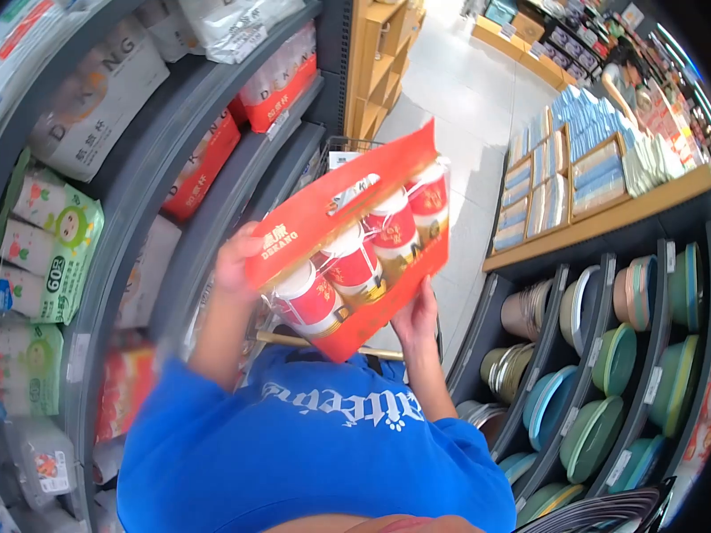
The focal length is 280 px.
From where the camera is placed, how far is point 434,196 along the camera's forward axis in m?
0.338

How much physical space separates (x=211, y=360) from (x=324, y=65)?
2.844 feet

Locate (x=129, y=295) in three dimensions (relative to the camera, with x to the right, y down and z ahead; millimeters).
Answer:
(-520, 64, 473)

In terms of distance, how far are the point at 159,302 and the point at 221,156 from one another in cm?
42.6

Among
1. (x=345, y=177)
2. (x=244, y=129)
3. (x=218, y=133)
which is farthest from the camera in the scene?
(x=244, y=129)

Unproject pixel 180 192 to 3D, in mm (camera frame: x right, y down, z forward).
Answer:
(-415, -183, 542)

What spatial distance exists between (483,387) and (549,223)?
3.525ft

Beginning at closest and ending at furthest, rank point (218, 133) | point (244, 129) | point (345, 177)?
1. point (345, 177)
2. point (218, 133)
3. point (244, 129)

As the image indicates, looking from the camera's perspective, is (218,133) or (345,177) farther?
(218,133)

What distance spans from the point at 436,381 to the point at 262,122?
0.747 meters

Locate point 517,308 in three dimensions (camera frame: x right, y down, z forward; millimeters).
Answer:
(975, 236, 1417)

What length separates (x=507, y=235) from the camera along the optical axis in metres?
1.616

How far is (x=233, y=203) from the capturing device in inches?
25.30

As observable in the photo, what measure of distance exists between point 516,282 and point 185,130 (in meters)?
1.773

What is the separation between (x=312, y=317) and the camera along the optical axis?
320mm

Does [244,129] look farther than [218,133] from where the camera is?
Yes

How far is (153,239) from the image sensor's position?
0.521 metres

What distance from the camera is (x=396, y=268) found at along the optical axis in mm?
375

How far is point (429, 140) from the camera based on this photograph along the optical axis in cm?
30.6

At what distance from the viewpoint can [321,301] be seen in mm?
320

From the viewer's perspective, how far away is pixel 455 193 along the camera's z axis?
187.9 centimetres

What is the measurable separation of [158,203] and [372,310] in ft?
1.246
